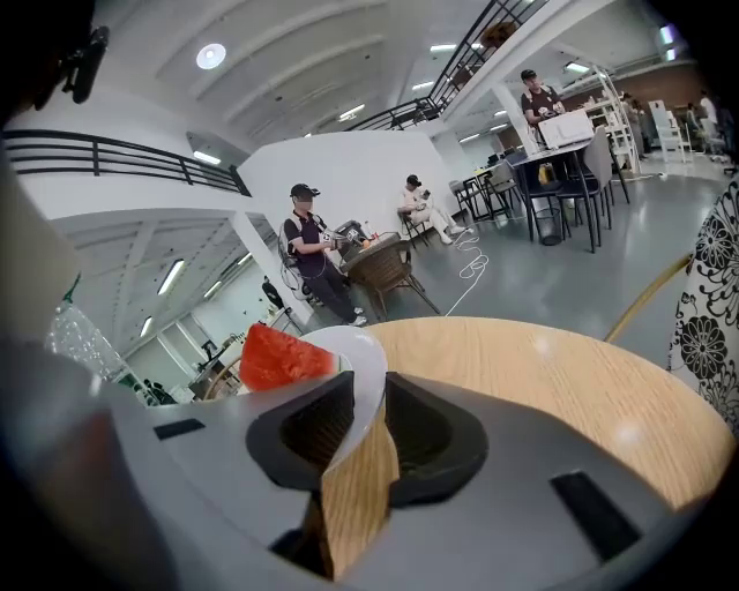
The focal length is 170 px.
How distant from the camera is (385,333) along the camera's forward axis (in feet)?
0.69

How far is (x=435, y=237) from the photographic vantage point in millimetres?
2889

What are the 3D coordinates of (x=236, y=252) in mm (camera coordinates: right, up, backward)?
(-3631, 1036, -4047)

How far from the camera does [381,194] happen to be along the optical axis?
9.298 feet

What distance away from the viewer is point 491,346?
0.12 m

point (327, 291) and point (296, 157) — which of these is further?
point (296, 157)

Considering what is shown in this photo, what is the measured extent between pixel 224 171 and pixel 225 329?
14.584 feet

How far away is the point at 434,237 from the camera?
292.7 cm

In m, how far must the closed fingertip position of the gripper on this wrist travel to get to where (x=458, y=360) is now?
0.08

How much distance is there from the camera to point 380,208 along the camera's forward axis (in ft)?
9.47

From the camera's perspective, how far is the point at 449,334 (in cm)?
15.3

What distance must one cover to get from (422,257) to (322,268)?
150.1 cm

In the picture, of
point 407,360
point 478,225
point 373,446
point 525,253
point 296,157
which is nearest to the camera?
point 373,446

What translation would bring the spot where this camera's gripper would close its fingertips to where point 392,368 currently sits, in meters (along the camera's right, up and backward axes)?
(0.028, -0.021, -0.049)

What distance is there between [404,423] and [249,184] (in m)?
4.47

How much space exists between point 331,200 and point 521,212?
294.8 centimetres

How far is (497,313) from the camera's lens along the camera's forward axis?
923 mm

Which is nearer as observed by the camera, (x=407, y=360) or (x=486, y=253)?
(x=407, y=360)

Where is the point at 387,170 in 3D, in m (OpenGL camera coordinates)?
(0.317, 2.135, -2.755)

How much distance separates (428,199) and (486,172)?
3.105ft

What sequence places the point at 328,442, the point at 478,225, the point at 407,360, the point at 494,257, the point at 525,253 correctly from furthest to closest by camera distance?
the point at 478,225
the point at 494,257
the point at 525,253
the point at 407,360
the point at 328,442

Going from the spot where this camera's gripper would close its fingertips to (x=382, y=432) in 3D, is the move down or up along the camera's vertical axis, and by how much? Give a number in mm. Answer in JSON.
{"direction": "down", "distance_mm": 51}

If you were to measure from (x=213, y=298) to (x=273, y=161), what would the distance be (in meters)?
4.49

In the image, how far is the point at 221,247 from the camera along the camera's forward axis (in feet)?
11.04

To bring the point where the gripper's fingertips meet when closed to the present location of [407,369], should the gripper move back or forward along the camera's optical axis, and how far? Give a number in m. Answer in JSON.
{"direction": "forward", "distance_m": 0.039}

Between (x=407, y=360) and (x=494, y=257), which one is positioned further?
(x=494, y=257)

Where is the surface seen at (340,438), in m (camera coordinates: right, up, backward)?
(-0.018, -0.091, -0.088)
